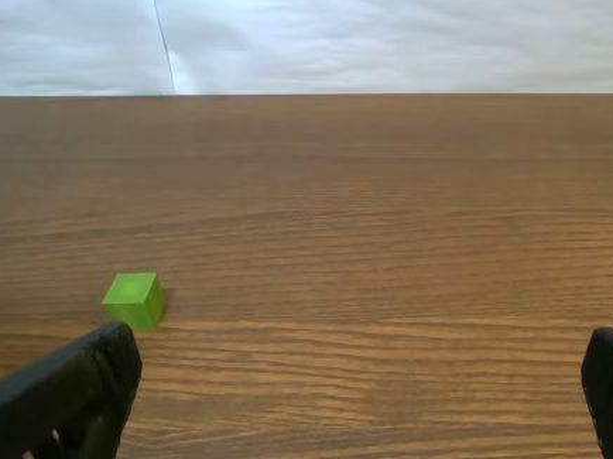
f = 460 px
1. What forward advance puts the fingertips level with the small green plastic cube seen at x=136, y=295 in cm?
The small green plastic cube seen at x=136, y=295: 15.4 cm.
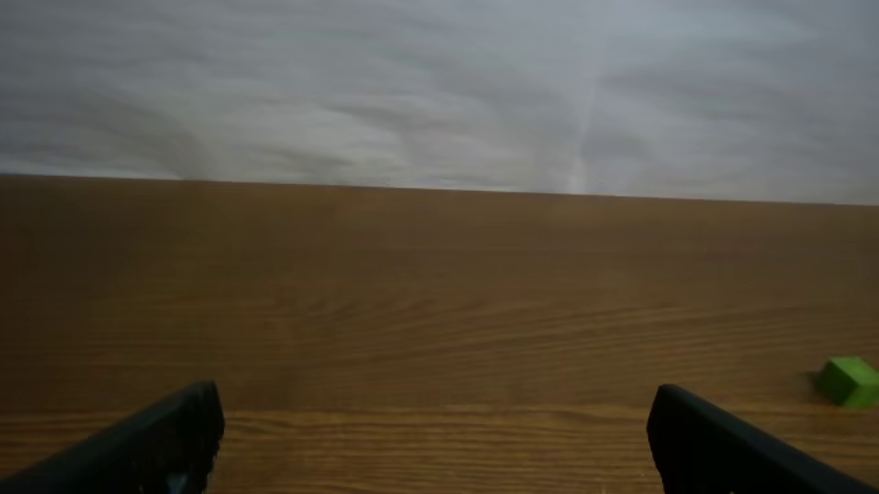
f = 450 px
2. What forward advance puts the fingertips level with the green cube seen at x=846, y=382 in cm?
The green cube seen at x=846, y=382: 20.0 cm.
